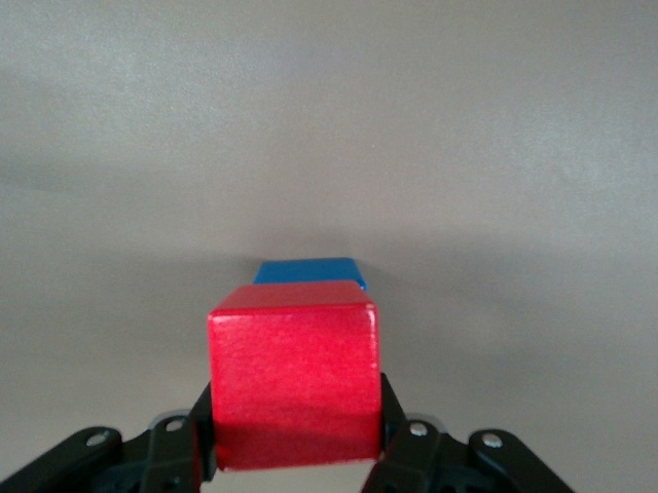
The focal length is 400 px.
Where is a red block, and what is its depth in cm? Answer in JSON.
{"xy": [295, 346], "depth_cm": 11.7}
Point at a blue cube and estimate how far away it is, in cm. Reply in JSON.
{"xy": [306, 269], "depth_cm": 19.5}
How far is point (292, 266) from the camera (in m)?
0.199
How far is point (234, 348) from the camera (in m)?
0.116
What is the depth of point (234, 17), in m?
0.188
